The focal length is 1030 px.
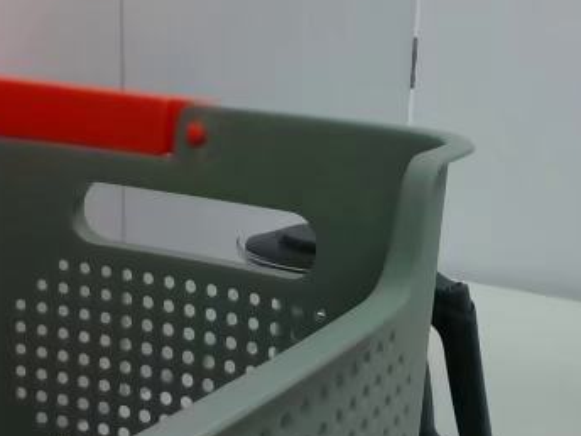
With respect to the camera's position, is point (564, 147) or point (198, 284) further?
point (564, 147)

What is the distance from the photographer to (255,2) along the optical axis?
2.235 ft

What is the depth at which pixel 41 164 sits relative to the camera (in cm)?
43.9

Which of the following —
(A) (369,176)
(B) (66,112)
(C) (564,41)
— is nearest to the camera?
(A) (369,176)

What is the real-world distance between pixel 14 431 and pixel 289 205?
0.562 ft

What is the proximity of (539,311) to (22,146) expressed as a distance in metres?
0.500

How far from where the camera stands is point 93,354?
0.445 metres

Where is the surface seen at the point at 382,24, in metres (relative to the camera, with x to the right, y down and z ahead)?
(0.075, -0.158, 0.846)

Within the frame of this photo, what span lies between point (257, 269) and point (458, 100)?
1.726ft

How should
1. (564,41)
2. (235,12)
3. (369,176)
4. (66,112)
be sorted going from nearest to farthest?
(369,176) < (66,112) < (235,12) < (564,41)

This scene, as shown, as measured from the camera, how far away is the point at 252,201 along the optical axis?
0.402 meters

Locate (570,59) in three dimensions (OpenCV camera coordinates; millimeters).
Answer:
(230, -130, 844)

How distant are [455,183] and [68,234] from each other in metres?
0.526

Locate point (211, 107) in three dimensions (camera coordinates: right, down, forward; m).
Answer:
(-0.030, -0.043, 0.408)

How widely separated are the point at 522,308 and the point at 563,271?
0.074 m

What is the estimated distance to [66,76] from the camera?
21.19 inches

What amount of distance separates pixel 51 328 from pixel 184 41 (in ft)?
0.756

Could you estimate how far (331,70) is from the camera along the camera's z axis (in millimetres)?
781

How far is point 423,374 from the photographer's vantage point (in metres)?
0.342

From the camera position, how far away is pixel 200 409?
0.199 metres

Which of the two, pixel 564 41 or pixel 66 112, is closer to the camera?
pixel 66 112

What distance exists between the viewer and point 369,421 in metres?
0.289

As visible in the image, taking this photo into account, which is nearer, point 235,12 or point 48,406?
point 48,406
